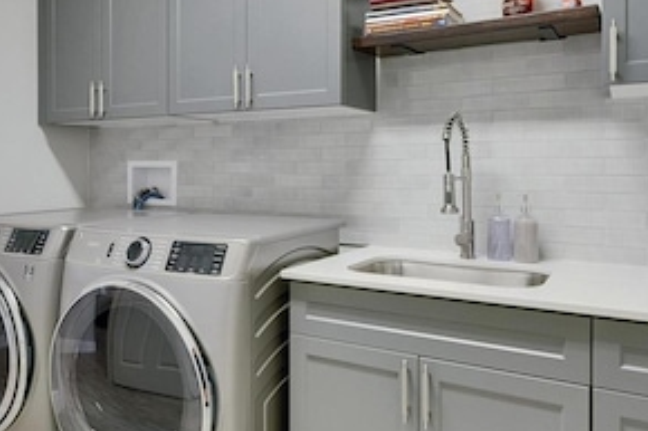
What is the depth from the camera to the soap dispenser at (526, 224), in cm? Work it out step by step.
Edges: (526, 194), (526, 263)
Physical size across the view ≈ 21.5 cm
Size in pixels = 263 − 194 = 69 px
Focal length ≈ 600 px
Depth = focal length × physical size / size in pixels = 600 × 21.5 / 69 = 187.0 cm
